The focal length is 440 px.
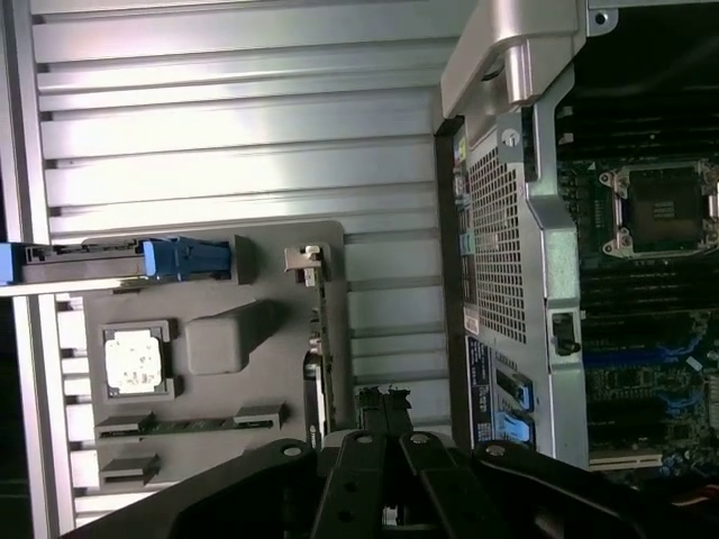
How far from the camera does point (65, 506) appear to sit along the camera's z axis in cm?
37.6

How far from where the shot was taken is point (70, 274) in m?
0.216

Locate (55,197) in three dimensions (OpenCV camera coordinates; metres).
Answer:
(-0.255, -0.066, 0.369)

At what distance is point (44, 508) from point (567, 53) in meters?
0.504

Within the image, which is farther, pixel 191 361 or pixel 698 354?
pixel 698 354

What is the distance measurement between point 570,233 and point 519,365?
0.080m

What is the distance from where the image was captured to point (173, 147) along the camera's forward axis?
368 mm

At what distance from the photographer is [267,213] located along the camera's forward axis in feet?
1.215

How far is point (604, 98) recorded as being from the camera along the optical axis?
13.71 inches

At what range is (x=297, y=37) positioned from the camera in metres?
0.365

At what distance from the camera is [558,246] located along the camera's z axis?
203mm

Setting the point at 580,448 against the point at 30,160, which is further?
the point at 30,160

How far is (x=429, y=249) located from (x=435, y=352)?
0.283ft

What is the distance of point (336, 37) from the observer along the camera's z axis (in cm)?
36.5

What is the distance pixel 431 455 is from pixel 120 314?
0.339 metres

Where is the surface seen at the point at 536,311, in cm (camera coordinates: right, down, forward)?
(8.7, 1.8, 21.4)
